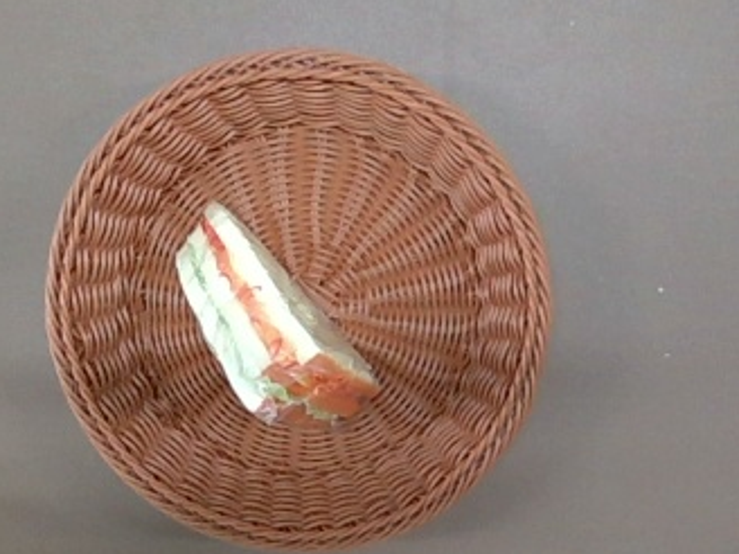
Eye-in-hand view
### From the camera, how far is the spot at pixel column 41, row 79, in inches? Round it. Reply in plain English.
The distance between the lens and the spot at pixel column 41, row 79 is 22 inches.

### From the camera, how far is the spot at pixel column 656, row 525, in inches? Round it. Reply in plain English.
The distance between the lens and the spot at pixel column 656, row 525 is 23 inches.

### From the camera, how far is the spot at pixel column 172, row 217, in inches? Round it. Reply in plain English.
The distance between the lens and the spot at pixel column 172, row 217 is 21 inches.

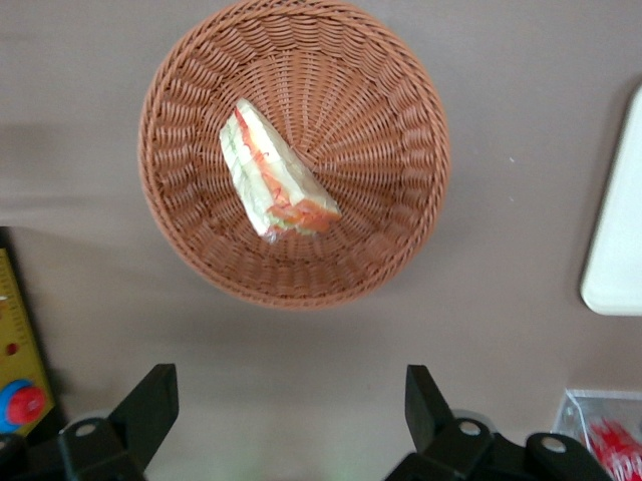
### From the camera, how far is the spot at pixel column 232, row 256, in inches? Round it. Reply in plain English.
The distance between the lens and the spot at pixel column 232, row 256 is 17 inches.

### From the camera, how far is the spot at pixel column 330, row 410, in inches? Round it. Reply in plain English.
The distance between the lens and the spot at pixel column 330, row 410 is 21 inches.

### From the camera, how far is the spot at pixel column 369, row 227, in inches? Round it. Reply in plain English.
The distance between the lens and the spot at pixel column 369, row 227 is 17 inches.

